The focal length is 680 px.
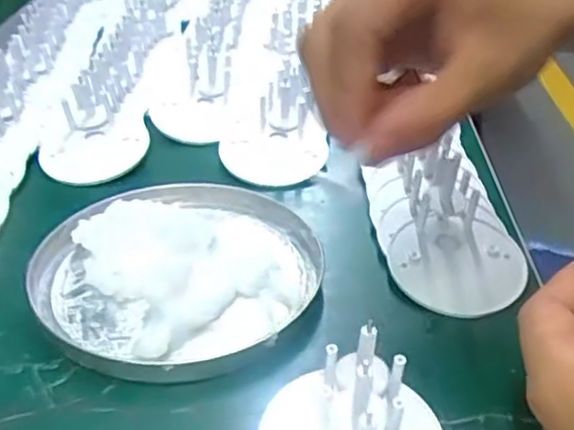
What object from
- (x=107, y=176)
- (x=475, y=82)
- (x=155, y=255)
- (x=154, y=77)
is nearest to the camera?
(x=475, y=82)

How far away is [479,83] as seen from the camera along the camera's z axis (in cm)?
24.0

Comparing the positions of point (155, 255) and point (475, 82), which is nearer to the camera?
point (475, 82)

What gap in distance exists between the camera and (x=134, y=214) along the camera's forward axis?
0.336 meters

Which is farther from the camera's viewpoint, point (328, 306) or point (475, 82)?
point (328, 306)

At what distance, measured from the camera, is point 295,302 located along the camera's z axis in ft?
0.998

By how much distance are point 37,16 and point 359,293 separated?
36.1 cm

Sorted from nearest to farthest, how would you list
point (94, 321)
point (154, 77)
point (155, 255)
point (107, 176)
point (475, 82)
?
point (475, 82) → point (94, 321) → point (155, 255) → point (107, 176) → point (154, 77)

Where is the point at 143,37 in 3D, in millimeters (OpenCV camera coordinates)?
(-113, -141, 540)

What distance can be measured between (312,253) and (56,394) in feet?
0.437

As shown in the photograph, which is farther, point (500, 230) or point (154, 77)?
point (154, 77)

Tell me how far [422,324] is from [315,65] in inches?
4.97

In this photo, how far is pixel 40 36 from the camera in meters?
0.513

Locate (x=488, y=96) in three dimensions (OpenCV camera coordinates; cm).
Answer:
(7.2, -4.2, 24.3)

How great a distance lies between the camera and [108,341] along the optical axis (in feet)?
0.912

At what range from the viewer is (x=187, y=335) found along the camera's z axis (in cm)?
28.1

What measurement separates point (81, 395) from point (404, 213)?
0.173 metres

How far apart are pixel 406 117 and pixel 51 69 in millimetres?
345

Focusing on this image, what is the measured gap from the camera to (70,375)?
0.865 ft

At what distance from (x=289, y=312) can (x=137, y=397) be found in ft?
0.253

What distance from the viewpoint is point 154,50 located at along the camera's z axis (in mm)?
540

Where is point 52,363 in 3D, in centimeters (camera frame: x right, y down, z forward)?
(-9.2, 5.9, 26.9)

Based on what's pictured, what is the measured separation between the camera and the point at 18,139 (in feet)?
1.325
